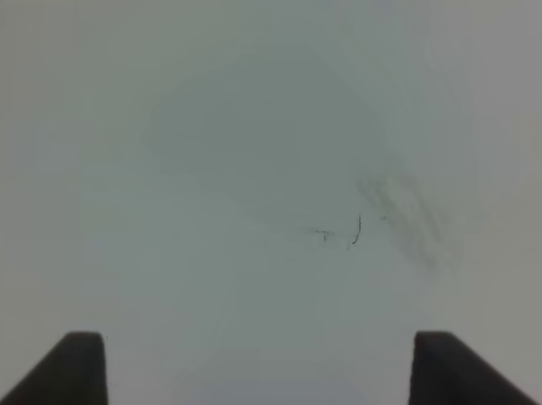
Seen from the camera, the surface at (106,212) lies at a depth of 15.4 inches.
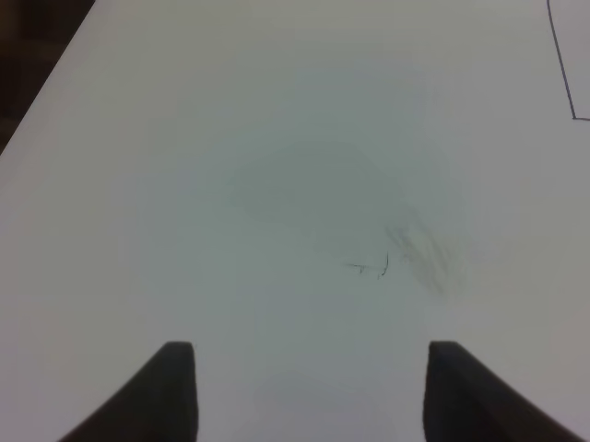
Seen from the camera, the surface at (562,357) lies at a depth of 14.4 inches.
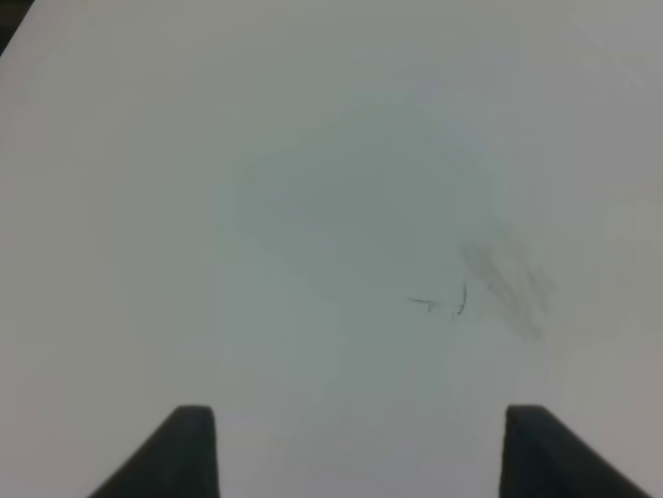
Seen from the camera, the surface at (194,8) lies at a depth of 19.9 inches.
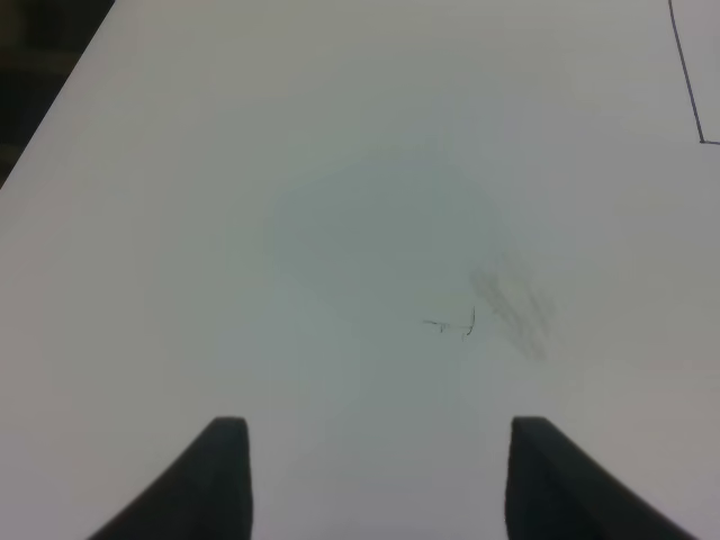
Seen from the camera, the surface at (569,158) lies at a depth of 18.3 inches.
